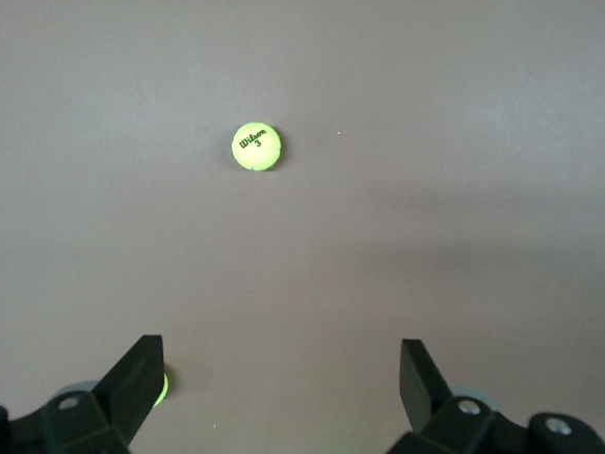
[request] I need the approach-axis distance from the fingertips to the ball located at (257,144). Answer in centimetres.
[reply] 40 cm in the pointing direction.
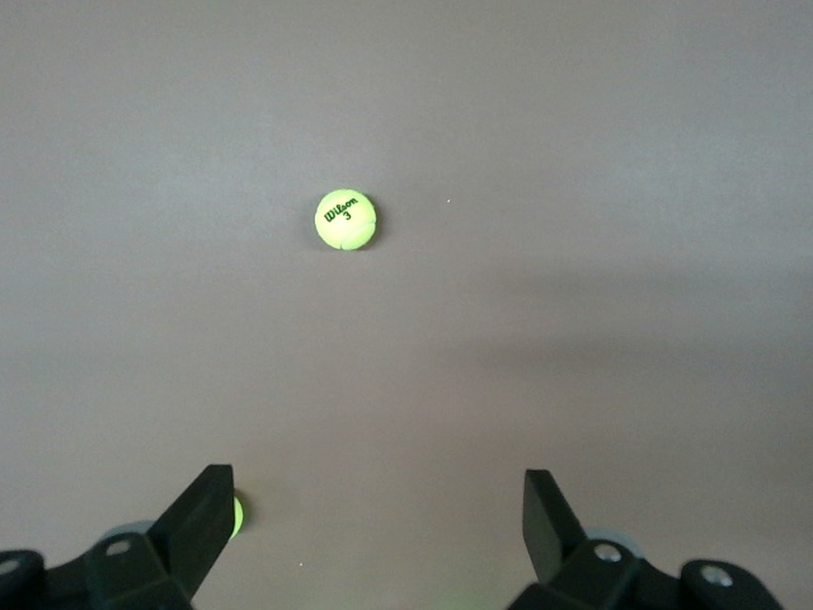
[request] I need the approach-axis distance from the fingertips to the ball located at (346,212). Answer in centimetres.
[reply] 39 cm in the pointing direction.
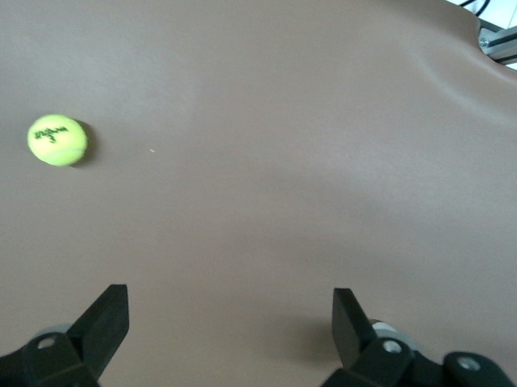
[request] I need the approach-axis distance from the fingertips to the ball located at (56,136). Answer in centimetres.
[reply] 29 cm in the pointing direction.
